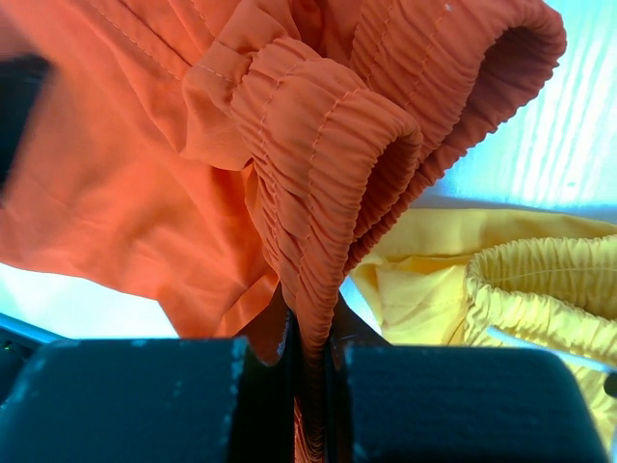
<question>Give me the depth of the orange shorts seen at (145, 193). (Unit: centimeters) Tell me briefly.</question>
<answer>Roughly 25.7 cm.</answer>
<question>Give me the depth of the surface at (390, 78). (Unit: centimeters) Tell me briefly.</question>
<answer>Roughly 10.4 cm.</answer>
<question>Give me the depth of the surface at (535, 309). (Unit: centimeters) Tell me briefly.</question>
<answer>Roughly 14.2 cm.</answer>
<question>Give me the depth of the surface at (391, 334). (Unit: centimeters) Tell me briefly.</question>
<answer>Roughly 20.3 cm.</answer>
<question>Give me the depth of the surface at (94, 319). (Unit: centimeters) Tell me briefly.</question>
<answer>Roughly 40.7 cm.</answer>
